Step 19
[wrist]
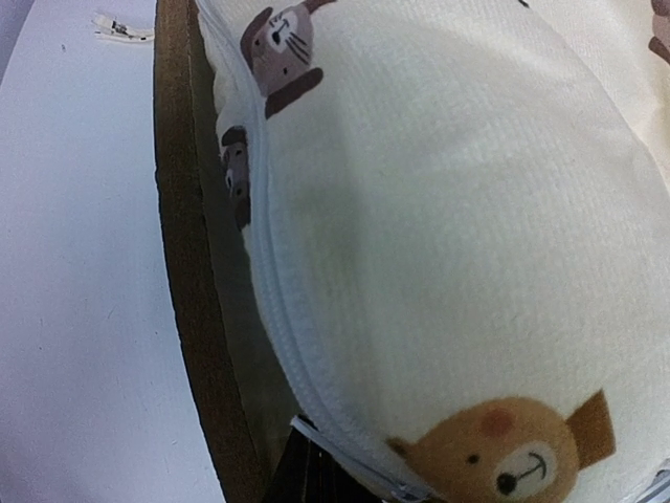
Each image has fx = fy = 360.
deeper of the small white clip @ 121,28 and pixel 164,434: the small white clip @ 121,28
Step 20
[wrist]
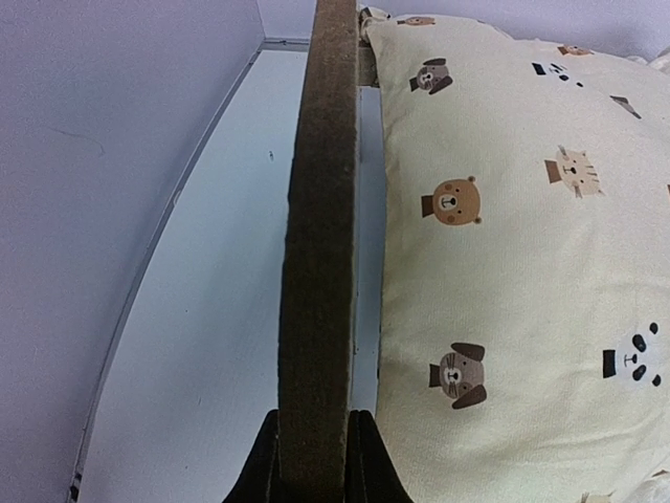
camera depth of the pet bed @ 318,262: 2.7 in
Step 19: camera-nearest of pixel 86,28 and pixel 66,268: pixel 66,268
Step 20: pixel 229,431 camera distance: 11.3 in
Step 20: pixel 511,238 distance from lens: 5.8 in
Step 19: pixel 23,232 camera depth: 9.1 in
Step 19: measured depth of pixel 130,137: 9.8 in
